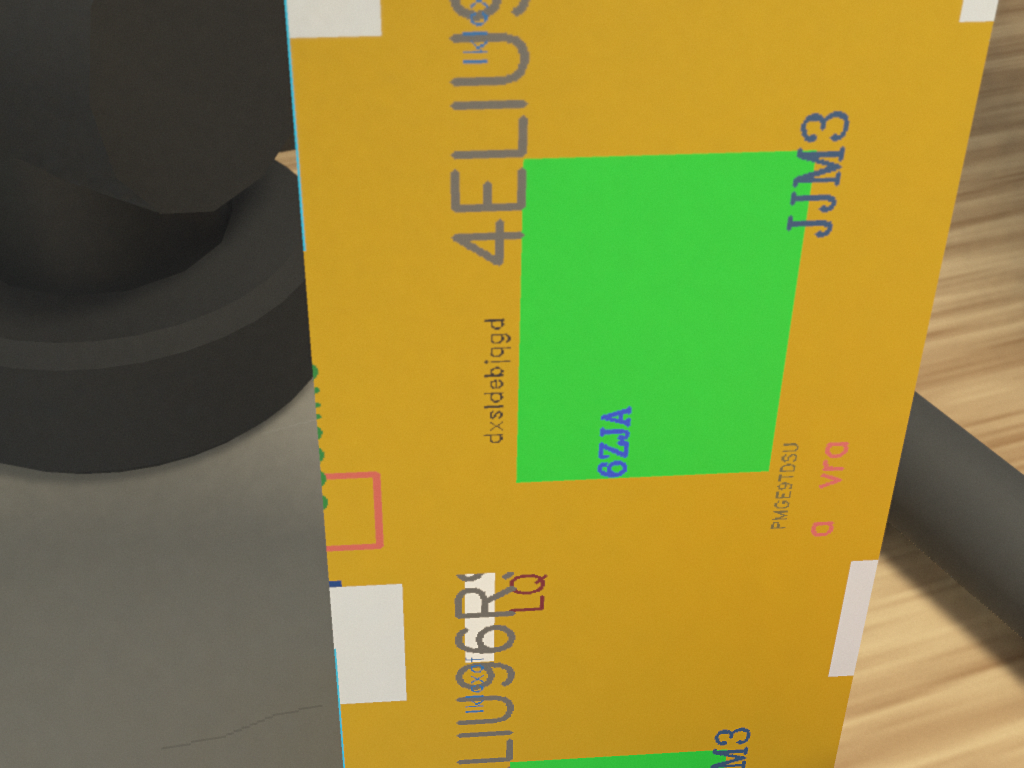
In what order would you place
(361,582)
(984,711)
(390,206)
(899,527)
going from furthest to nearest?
(899,527) → (984,711) → (361,582) → (390,206)

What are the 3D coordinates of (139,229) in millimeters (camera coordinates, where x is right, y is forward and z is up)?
(-77, 332, 32)

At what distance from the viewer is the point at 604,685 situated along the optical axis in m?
0.214

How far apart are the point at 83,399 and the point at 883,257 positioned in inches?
7.86

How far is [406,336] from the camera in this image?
176mm

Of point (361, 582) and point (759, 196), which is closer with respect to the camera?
point (759, 196)

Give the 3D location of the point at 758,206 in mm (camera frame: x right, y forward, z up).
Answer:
(26, 169, 19)

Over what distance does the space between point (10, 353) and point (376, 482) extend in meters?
0.160

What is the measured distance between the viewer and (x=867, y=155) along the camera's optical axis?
167 millimetres

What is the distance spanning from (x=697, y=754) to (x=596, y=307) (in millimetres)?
79

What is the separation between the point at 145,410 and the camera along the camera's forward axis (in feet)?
1.089

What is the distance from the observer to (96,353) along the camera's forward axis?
1.060 feet

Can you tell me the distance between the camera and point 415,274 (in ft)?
0.561

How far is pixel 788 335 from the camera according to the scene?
0.592ft

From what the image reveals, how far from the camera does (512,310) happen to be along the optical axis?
175 mm

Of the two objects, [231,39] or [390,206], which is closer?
[390,206]

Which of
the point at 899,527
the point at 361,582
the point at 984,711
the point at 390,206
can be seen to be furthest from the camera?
the point at 899,527

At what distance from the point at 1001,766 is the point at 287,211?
0.629 ft

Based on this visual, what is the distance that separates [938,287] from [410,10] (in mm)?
283

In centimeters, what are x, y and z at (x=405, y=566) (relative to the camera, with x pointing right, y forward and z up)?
(-1.3, 19.7, -2.2)

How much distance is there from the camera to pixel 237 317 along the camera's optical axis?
0.335 m
